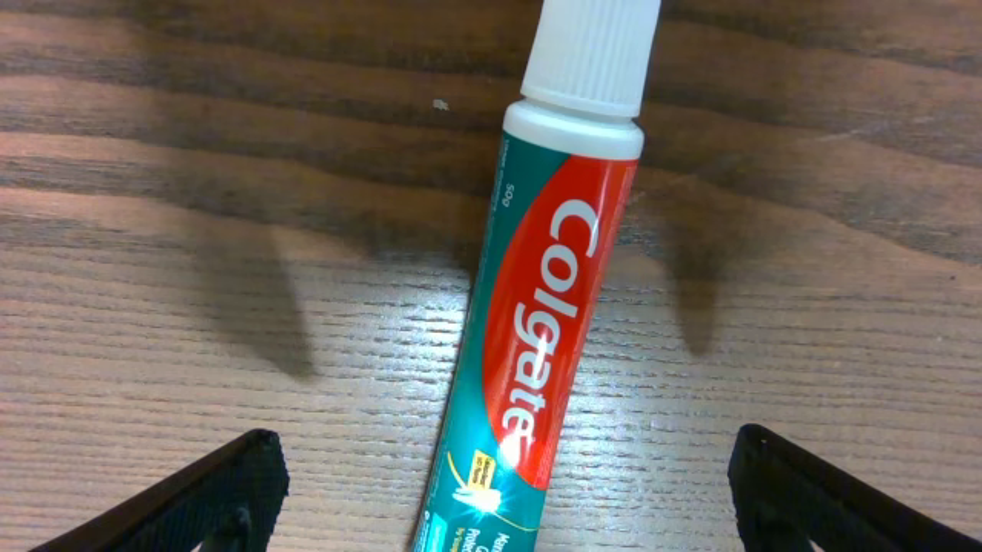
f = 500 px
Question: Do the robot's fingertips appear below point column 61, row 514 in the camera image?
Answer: No.

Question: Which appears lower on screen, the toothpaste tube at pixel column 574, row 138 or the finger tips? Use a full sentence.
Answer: The finger tips are lower in the camera image.

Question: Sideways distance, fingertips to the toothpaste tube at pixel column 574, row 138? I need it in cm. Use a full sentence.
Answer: Compared with the fingertips, the toothpaste tube sits off to the side by 1.2 cm right.

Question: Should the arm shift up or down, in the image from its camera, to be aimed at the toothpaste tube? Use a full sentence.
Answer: For pointing at the toothpaste tube, the required shift in the wrist image is up.

